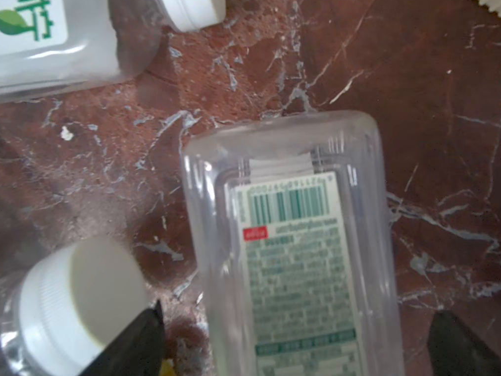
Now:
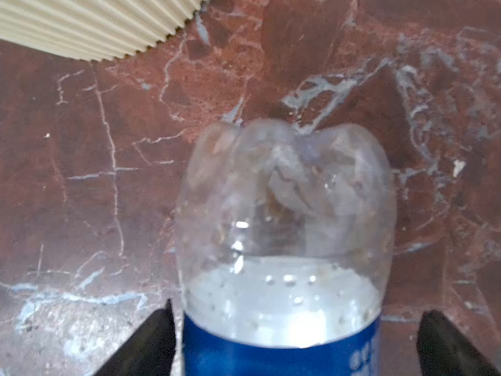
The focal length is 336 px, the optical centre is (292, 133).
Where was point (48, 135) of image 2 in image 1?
[449, 72]
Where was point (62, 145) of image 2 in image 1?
[460, 85]
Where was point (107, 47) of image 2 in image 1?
out of view
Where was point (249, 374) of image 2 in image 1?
moved
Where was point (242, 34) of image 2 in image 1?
out of view
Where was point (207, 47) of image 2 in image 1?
out of view
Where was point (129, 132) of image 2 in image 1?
out of view
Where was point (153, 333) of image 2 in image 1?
on the gripper
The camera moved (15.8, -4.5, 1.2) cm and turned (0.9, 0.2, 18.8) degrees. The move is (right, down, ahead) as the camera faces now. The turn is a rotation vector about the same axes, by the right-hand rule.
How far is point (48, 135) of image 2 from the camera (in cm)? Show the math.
In image 1: (449, 72)
Lens distortion: small
Corrected for the turn = (449, 72) rotated by (-0.9, -0.2, -18.8) degrees = (420, 31)
Parallax in x = 420 - 48 = 372 px
Pixels from centre = 420 - 292 = 128 px
Depth = (focal length * move right - pixels from centre * move ahead) / parallax = (336 * 15.8 - 128 * 1.2) / 372 = (5308.8 - 153.6) / 372 = 5155.2 / 372 = 13.9 cm
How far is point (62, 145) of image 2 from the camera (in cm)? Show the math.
In image 1: (460, 85)
Lens distortion: small
Corrected for the turn = (460, 85) rotated by (-0.9, -0.2, -18.8) degrees = (435, 39)
Parallax in x = 435 - 62 = 373 px
Pixels from centre = 435 - 292 = 143 px
Depth = (focal length * move right - pixels from centre * move ahead) / parallax = (336 * 15.8 - 143 * 1.2) / 373 = (5308.8 - 171.6) / 373 = 5137.2 / 373 = 13.8 cm
